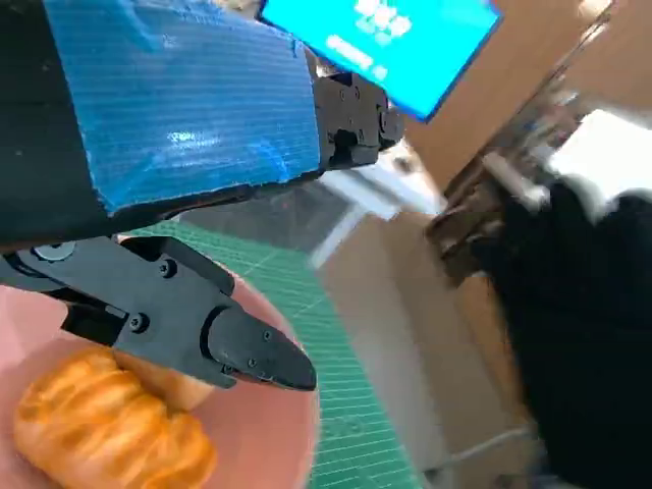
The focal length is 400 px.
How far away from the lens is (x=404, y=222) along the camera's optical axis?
312.3 cm

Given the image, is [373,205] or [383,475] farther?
[373,205]

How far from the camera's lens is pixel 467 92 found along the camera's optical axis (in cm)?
311.0

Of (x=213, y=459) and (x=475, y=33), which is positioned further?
(x=475, y=33)

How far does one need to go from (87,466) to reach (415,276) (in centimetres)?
238.1

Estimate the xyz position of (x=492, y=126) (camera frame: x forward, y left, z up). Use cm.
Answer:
(299.9, -126.7, 90.8)

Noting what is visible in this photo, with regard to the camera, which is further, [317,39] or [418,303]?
[418,303]

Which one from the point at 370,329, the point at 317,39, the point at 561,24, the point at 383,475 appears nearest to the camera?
the point at 383,475

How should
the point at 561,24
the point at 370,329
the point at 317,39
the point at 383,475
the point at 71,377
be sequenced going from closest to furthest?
the point at 71,377
the point at 383,475
the point at 317,39
the point at 370,329
the point at 561,24

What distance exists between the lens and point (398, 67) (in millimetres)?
1097

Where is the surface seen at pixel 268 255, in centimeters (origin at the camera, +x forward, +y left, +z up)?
(51.7, 7.3, -1.0)

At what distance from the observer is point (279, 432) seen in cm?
24.5

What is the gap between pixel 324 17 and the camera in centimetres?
100.5

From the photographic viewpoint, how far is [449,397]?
172.7cm

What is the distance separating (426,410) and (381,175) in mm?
1016

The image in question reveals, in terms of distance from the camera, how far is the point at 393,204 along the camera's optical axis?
1.13 m

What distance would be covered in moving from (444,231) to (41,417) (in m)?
2.92

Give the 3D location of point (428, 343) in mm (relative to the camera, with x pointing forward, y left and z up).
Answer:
(1957, -508, -474)

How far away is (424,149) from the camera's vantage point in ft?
10.77

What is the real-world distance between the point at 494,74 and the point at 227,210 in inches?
106.78

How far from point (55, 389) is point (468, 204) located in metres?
2.91

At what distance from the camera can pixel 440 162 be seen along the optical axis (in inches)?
125.83

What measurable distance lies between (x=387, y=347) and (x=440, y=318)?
2.067 ft
